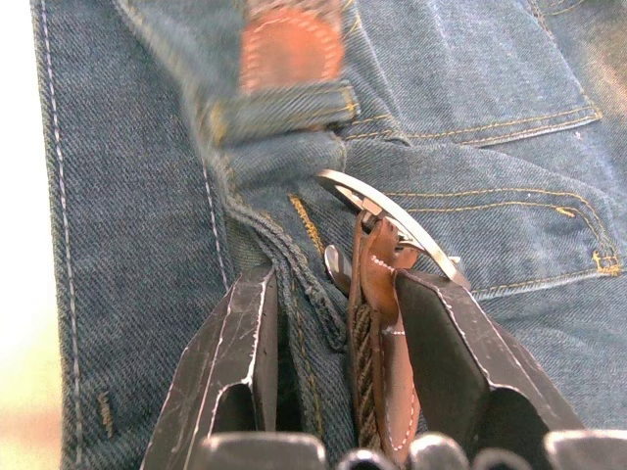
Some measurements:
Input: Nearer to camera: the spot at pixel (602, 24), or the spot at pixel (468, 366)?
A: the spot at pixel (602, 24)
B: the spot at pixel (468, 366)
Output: B: the spot at pixel (468, 366)
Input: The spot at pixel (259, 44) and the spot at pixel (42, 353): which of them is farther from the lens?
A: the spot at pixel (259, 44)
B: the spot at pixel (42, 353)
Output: A: the spot at pixel (259, 44)
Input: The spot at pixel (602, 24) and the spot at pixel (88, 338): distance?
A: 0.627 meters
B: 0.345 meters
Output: B: 0.345 meters
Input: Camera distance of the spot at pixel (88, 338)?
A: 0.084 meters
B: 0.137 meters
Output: A: 0.084 meters
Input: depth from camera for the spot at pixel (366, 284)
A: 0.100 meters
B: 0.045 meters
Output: A: 0.100 meters
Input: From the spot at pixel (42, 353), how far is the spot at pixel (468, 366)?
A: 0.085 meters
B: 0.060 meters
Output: A: 0.085 meters
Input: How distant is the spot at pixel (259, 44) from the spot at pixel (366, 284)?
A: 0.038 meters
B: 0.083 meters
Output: B: 0.083 meters
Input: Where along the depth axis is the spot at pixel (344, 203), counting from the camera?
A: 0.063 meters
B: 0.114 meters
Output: B: 0.114 meters
